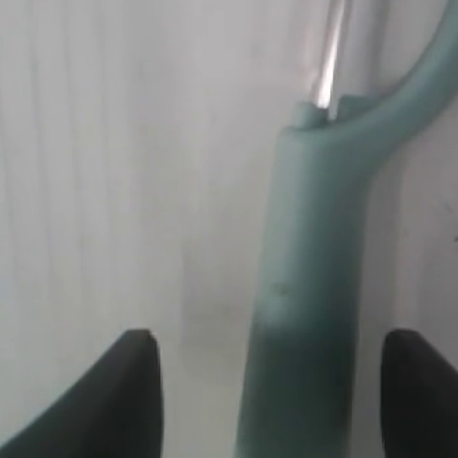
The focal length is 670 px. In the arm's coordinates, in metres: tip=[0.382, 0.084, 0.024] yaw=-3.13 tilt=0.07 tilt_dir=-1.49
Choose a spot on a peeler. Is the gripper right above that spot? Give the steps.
Peeler: pixel (302, 303)
Going straight down, the gripper lands at: (274, 392)
Offset right in the picture ≈ 0.004 m
Offset up in the picture ≈ 0.017 m
Picture right, in the arm's axes = (cos(yaw), sin(yaw)) = (cos(-3.13), sin(-3.13)) = (-1.000, -0.012)
Picture up, in the arm's axes = (-sin(yaw), cos(yaw)) = (0.012, -1.000)
Move = offset right × picture right + offset up × picture up = 0.004 × (-1.000, -0.012) + 0.017 × (0.012, -1.000) = (-0.004, -0.017) m
New position = tip + move = (0.382, 0.084) + (-0.004, -0.017) = (0.378, 0.067) m
Length of the move = √((-0.004)² + (-0.017)²) = 0.017 m
Lined up (within 0.02 m)? 0.017 < 0.02, so yes
